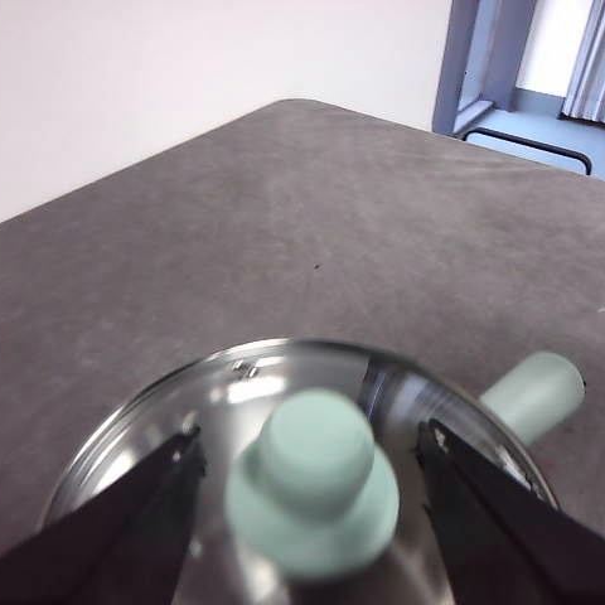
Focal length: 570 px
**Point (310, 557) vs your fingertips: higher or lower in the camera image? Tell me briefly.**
Point (310, 557) is lower in the camera image.

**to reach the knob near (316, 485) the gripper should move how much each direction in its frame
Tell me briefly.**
Travel 0.001 metres right, 0.023 metres down and 0.005 metres forward.

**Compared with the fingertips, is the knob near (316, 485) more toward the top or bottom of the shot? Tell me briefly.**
The knob near (316, 485) is nearer the bottom of the shot than the fingertips.

